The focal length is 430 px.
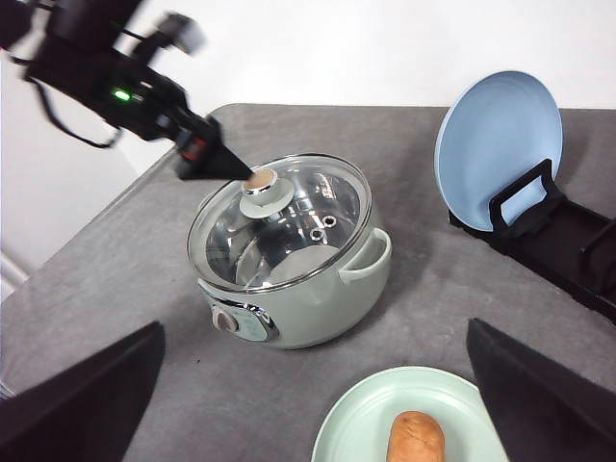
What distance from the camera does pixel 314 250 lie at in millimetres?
641

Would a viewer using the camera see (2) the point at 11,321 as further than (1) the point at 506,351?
Yes

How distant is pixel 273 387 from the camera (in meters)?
0.53

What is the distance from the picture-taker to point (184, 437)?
1.698 feet

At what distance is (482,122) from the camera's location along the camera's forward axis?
553mm

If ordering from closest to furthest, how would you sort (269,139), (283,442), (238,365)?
(283,442)
(238,365)
(269,139)

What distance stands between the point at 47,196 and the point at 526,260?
1.49 meters

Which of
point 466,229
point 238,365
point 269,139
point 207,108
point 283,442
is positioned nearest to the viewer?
point 283,442

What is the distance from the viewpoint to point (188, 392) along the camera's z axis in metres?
0.56

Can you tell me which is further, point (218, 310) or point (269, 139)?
point (269, 139)

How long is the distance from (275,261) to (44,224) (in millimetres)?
1206

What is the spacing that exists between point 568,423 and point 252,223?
566 mm

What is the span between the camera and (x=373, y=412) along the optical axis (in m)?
0.47

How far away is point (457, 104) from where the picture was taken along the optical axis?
0.51 meters

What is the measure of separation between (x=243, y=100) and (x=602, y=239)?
2.929 ft

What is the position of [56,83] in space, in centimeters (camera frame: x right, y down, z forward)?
(-22.6, -12.8, 38.0)

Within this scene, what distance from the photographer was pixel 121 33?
38.7 cm

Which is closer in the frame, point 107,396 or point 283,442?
point 107,396

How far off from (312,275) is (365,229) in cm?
8.2

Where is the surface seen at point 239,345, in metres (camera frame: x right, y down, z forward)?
(-0.104, 0.156, 0.588)

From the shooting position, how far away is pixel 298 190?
62.2cm

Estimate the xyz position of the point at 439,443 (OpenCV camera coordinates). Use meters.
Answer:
(0.110, 0.190, 0.390)

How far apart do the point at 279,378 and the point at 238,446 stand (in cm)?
8.6
